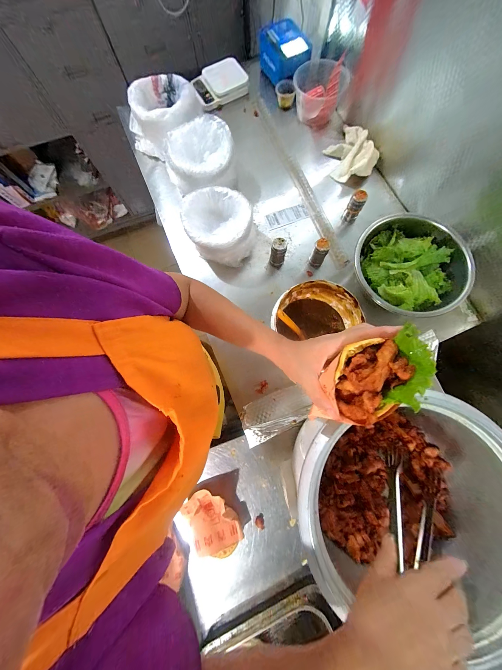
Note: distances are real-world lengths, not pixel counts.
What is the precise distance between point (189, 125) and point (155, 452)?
0.834 m

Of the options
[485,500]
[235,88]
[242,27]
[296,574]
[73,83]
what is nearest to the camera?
[485,500]

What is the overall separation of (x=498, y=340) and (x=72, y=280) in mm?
875

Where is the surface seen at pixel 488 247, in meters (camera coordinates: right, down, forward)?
(0.590, -0.216, 0.552)

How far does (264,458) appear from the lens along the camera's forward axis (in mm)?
546

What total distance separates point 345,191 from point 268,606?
1.084m

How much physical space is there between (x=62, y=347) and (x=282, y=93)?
105.3 centimetres

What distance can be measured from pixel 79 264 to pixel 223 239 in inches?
16.77

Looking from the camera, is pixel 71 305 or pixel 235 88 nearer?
pixel 71 305

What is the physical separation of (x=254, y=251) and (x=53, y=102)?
4.031 feet

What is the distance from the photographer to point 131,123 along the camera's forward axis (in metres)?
0.724

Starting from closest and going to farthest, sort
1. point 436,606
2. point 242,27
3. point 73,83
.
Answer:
point 436,606
point 73,83
point 242,27

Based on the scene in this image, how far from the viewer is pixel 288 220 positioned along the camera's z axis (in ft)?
2.263

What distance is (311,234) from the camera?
0.674 metres

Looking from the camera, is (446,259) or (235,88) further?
(235,88)

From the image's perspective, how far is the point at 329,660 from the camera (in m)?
0.214

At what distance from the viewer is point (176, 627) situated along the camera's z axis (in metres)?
0.237

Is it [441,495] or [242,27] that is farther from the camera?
[242,27]

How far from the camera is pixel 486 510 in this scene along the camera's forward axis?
0.390 metres

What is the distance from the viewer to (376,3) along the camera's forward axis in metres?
0.532

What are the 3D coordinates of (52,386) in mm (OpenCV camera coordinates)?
(-136, 35, 153)

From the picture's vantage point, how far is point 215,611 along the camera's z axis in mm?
486

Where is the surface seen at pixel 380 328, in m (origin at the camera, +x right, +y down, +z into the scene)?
(0.144, -0.007, 0.249)
